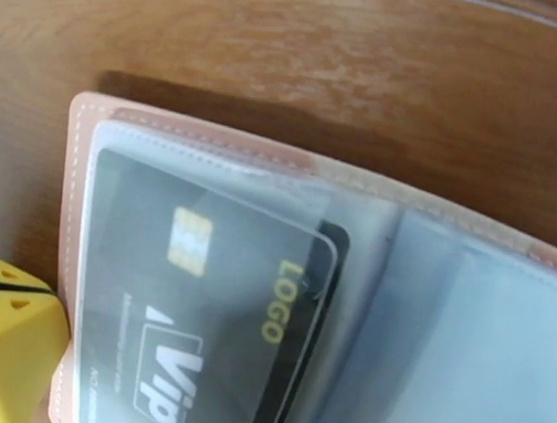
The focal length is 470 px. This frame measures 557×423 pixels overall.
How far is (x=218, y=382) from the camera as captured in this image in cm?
9.1

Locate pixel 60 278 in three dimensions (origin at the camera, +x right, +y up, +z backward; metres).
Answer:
(-0.058, -0.018, -0.114)

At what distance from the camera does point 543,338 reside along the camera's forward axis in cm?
7.8

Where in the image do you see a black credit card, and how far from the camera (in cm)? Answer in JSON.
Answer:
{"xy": [214, 326], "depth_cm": 8.9}

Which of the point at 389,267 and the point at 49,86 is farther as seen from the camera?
the point at 49,86

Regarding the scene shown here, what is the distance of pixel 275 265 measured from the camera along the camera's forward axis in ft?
0.27

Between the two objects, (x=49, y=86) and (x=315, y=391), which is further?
(x=49, y=86)

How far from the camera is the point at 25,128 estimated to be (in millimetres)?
118

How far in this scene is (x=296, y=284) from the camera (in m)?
0.08

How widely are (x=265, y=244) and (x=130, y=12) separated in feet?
0.22

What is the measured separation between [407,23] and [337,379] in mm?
71

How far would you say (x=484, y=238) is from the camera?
0.08m

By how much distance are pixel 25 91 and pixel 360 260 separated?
10.3cm

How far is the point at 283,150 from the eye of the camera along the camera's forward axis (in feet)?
0.30

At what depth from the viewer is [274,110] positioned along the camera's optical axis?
94 millimetres

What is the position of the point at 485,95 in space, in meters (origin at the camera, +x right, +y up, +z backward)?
(0.040, 0.022, -0.079)

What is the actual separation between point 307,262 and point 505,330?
0.139 ft
